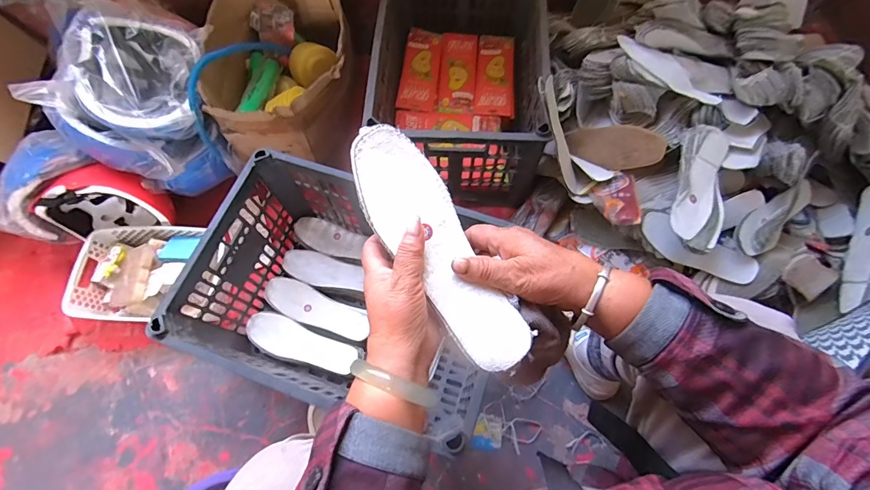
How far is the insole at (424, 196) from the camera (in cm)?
34.3
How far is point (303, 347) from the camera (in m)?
0.776
